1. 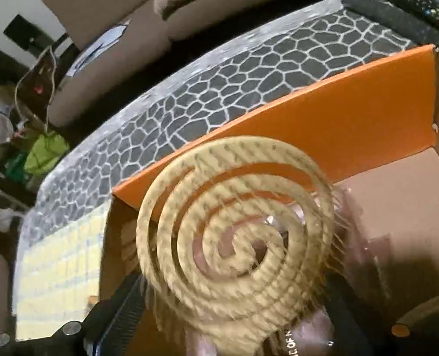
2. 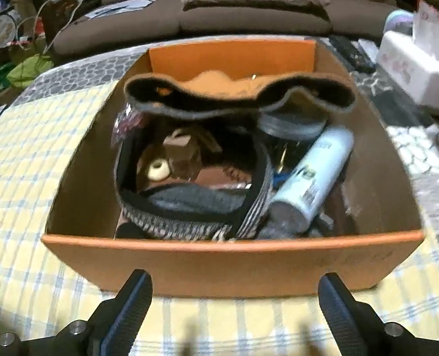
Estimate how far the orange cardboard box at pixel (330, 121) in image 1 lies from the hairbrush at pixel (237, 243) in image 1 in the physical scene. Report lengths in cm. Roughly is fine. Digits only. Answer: 9
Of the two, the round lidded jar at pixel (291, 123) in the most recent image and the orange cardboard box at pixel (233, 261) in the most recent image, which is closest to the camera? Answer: orange cardboard box
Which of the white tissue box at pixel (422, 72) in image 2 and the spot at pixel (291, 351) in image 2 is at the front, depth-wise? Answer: spot at pixel (291, 351) in image 2
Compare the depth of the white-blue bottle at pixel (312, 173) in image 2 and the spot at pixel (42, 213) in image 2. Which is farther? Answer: spot at pixel (42, 213) in image 2
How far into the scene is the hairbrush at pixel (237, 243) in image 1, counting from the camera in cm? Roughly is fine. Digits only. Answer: 11
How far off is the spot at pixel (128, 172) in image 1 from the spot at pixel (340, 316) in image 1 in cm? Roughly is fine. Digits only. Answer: 32
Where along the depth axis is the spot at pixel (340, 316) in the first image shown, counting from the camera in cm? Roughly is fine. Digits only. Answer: 8
